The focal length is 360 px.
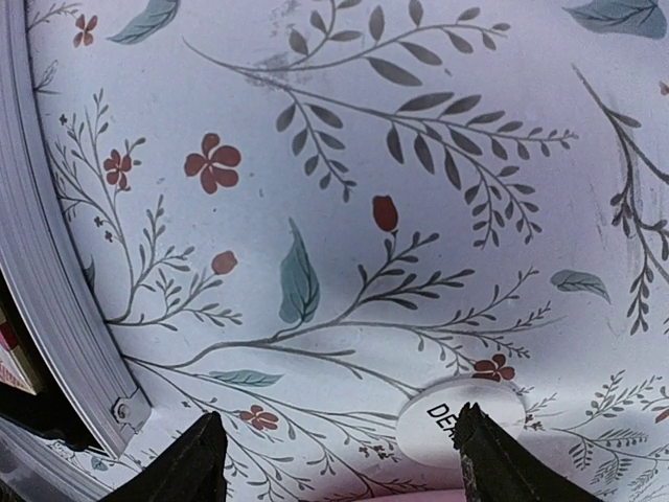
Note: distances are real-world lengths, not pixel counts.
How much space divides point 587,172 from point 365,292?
7.0 centimetres

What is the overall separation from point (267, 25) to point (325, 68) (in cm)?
1.9

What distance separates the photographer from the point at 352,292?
0.099 meters

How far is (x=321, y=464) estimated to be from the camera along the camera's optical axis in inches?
5.22

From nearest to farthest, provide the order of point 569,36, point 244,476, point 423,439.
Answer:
point 569,36
point 423,439
point 244,476

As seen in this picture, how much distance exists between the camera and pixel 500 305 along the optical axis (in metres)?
0.093

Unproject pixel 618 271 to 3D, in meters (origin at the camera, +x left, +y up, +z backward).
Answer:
(-0.084, -0.007, -0.083)

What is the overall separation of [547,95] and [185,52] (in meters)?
0.094

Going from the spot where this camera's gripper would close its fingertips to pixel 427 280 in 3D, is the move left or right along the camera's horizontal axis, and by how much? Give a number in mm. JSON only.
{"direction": "right", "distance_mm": 23}

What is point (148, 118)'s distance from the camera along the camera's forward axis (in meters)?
0.089

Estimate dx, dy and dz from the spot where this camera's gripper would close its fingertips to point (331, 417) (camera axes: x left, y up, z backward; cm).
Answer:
(0.3, -0.9, -2.6)

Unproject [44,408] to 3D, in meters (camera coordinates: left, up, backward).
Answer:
(0.141, -0.077, -0.121)

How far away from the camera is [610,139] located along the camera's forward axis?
71 mm

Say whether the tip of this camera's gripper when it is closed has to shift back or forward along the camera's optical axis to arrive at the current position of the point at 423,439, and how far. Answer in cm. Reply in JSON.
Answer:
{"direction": "forward", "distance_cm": 2.0}

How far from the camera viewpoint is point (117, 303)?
0.386ft

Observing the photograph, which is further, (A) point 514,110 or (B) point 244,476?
(B) point 244,476

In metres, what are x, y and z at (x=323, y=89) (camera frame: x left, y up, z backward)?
(0.003, 0.038, -0.080)

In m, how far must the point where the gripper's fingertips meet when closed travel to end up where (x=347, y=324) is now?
0.032

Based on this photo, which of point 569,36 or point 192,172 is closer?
point 569,36

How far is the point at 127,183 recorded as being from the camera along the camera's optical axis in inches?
3.85

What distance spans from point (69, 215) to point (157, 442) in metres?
0.122

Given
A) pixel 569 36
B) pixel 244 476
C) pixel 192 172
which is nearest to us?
pixel 569 36

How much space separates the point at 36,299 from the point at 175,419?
8.3 cm

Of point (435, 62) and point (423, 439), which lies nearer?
point (435, 62)

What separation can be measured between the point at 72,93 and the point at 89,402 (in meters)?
0.111

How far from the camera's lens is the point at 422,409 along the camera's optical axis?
108 mm

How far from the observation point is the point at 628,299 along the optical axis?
85 millimetres
